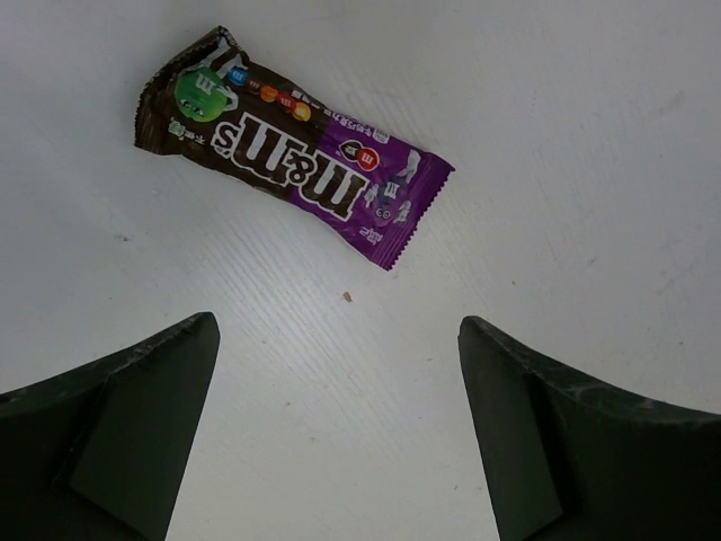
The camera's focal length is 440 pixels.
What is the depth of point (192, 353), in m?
0.128
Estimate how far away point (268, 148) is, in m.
0.190
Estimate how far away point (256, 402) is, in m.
0.270
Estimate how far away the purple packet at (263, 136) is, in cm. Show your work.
Physical size ≈ 13.4 cm
Edge pixels: (157, 73), (415, 228)
Apparent size = √((415 − 157)² + (228 − 73)²) = 301 px
Depth = focal length × physical size ÷ apparent size = 440 × 13.4 ÷ 301 = 19.6 cm
